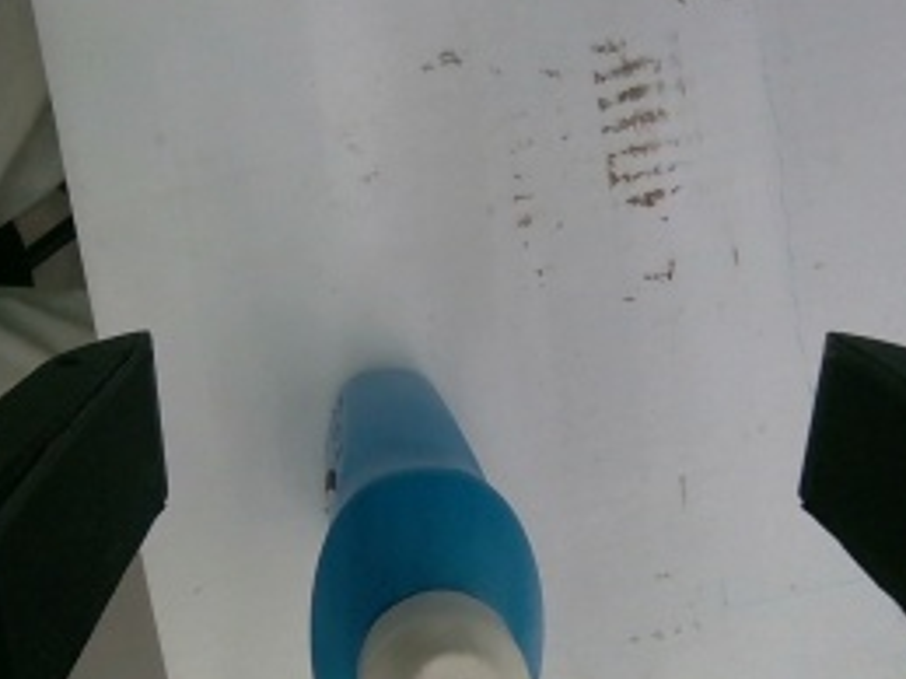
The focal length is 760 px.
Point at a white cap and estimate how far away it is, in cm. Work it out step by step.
Position in the image: (446, 677)
Edges: (362, 668), (526, 668)
Apparent size = 526 - 362 = 164 px
True size ≈ 3.0 cm
Depth = focal length × true size / apparent size = 760 × 3.0 / 164 = 13.9 cm
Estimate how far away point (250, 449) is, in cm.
32.5
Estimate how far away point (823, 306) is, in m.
0.341
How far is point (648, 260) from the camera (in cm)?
33.2
